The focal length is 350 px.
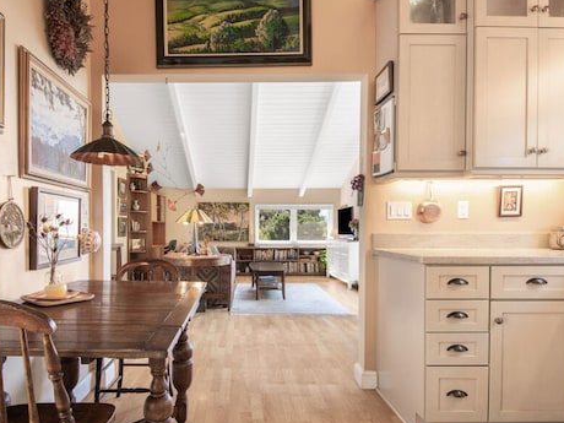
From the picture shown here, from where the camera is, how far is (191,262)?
456cm

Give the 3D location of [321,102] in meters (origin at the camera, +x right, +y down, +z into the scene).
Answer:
(0.61, -1.69, 5.63)

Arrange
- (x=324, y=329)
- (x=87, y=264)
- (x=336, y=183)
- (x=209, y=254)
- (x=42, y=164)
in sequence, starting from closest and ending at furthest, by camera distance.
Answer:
(x=42, y=164), (x=87, y=264), (x=324, y=329), (x=209, y=254), (x=336, y=183)

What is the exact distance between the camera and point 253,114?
567 centimetres

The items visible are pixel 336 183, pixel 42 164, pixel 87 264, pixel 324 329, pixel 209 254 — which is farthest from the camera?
pixel 336 183

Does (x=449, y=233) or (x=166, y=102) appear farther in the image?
(x=166, y=102)

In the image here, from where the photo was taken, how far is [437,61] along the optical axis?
225cm

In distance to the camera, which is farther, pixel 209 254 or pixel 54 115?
pixel 209 254

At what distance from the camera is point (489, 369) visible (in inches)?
75.7

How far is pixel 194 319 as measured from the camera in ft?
14.2

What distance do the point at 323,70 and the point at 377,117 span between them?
1.69ft

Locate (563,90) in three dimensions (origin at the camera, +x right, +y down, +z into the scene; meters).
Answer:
(1.67, -0.72, 2.22)

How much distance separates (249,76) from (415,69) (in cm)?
112

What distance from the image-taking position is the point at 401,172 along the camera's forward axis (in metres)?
2.23

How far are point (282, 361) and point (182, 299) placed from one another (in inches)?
64.7

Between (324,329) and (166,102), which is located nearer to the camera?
(324,329)

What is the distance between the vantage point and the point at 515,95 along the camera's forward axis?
2.20 m

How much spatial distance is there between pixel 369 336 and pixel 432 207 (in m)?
1.03

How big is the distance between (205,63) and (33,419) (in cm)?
234

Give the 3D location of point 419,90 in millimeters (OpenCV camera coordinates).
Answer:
(839, -738, 2242)

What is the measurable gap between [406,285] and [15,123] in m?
2.27

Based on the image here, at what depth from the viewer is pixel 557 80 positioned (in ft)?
7.28

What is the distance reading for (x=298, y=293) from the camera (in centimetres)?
619
